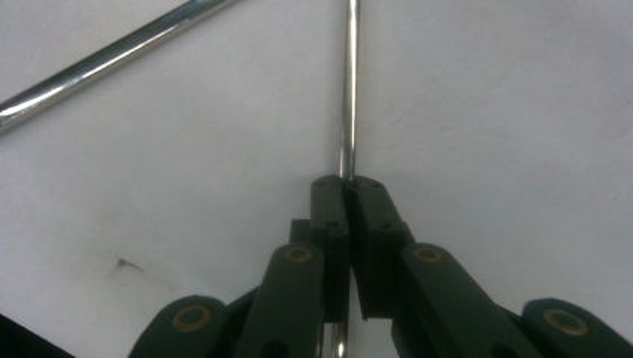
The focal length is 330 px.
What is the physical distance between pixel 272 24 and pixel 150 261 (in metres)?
0.09

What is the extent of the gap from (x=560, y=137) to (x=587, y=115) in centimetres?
1.0

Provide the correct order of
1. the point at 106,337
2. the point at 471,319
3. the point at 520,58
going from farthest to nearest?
the point at 106,337 > the point at 520,58 > the point at 471,319

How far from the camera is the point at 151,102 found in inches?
4.19

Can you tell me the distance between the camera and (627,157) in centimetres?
10.5

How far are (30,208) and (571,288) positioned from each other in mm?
194

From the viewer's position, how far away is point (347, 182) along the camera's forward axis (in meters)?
0.10

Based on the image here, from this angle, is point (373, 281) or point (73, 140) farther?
point (73, 140)

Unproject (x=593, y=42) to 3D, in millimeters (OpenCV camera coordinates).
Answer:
(85, -42, 99)

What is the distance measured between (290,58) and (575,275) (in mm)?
123

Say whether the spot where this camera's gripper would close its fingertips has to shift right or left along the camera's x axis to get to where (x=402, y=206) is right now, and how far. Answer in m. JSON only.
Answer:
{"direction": "right", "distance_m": 0.021}

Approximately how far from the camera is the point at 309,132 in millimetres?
107

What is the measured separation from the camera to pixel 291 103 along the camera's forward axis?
105 millimetres

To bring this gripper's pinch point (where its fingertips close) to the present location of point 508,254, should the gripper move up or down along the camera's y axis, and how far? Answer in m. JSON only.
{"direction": "down", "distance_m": 0.020}

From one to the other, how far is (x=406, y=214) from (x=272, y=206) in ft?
0.15

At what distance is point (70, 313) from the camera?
121mm

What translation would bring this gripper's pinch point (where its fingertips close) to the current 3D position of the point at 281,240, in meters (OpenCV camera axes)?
(-0.021, 0.015, 0.001)

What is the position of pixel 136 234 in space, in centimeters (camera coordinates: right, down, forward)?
(-6.4, 2.0, 11.5)

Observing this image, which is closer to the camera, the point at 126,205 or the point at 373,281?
the point at 373,281

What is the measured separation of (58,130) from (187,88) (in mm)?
47

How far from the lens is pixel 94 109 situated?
0.11 meters

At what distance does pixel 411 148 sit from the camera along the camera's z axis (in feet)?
0.35

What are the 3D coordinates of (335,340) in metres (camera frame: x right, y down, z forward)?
(0.006, 0.051, 0.102)

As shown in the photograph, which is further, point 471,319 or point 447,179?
point 447,179

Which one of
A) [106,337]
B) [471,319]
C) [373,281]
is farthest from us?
[106,337]

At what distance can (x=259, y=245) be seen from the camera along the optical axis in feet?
0.38

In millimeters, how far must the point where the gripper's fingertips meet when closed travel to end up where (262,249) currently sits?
34
